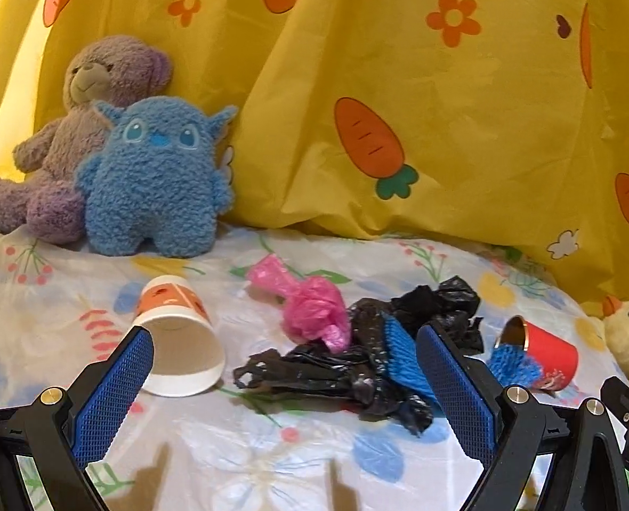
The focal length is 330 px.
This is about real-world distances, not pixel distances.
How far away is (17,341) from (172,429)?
16.1cm

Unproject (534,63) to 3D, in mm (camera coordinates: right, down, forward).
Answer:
(285, -232, 284)

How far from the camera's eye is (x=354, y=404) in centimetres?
22.9

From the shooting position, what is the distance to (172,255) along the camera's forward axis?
363 millimetres

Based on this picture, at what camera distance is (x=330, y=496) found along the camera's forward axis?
0.520 feet

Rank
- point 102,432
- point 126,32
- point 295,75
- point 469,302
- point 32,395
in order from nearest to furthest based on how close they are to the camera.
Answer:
point 102,432, point 32,395, point 469,302, point 295,75, point 126,32

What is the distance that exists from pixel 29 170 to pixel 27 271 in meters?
0.287

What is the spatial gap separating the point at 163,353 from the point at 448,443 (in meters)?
0.219

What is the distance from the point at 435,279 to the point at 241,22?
0.429 meters

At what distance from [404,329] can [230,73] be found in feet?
1.246

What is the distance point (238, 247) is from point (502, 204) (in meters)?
0.368

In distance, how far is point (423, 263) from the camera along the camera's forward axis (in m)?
0.423

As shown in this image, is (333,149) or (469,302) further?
(333,149)

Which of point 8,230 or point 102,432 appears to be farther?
point 8,230

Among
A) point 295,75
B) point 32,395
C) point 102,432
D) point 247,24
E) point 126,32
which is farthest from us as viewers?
point 126,32

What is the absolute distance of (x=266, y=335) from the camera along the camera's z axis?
0.932 ft

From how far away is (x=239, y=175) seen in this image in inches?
15.50

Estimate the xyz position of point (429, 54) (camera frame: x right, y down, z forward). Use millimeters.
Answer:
(166, -273, 365)

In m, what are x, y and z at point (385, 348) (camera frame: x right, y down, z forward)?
(0.056, 0.072, 0.241)

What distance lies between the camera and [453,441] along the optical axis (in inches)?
8.08

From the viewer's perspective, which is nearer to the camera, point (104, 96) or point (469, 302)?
point (469, 302)

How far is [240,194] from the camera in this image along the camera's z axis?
406mm

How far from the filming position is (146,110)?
12.59 inches
